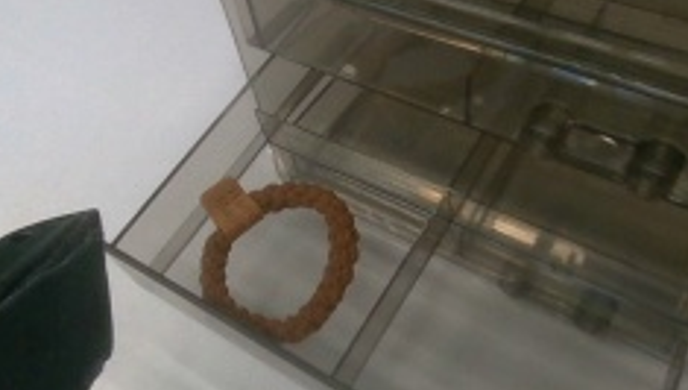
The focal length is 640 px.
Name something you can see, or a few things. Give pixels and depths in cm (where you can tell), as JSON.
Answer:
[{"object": "bottom drawer", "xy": [423, 335], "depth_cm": 21.4}, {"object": "small brown bead ring", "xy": [276, 256]}]

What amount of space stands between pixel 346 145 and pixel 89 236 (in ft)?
0.449

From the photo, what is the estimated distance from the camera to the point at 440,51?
15.7 centimetres

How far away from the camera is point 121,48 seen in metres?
0.330

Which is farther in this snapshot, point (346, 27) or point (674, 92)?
point (346, 27)

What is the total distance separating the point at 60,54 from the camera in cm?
33.5

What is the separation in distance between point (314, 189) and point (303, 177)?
0.160 feet

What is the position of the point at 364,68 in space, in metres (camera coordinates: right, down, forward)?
(0.006, -0.035, 0.180)

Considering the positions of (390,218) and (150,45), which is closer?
(390,218)

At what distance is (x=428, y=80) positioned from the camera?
0.551 feet

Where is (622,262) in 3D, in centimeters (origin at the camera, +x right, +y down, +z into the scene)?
(7.7, 1.9, 17.4)

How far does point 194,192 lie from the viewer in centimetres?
20.1

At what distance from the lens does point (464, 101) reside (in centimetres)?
16.6

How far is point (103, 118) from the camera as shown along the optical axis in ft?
0.987

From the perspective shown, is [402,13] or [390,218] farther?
[390,218]

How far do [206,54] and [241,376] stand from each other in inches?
6.73

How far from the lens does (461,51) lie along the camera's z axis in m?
0.153

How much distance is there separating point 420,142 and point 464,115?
22 mm
